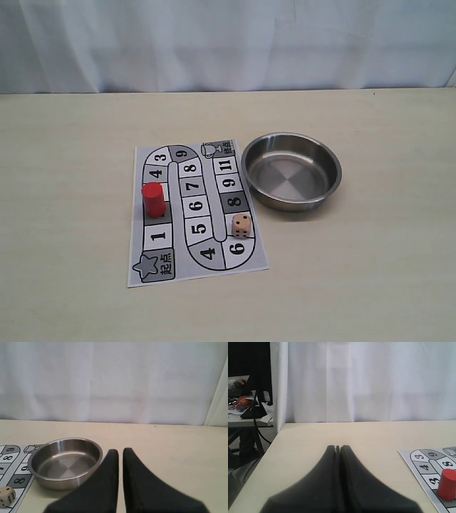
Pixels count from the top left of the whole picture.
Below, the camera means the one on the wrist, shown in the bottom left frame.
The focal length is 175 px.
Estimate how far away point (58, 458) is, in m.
0.504
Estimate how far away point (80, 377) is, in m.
0.648
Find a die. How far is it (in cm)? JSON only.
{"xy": [6, 496], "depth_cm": 35.0}
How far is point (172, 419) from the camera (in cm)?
72.4
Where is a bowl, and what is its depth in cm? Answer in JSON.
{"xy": [64, 481], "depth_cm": 36.7}
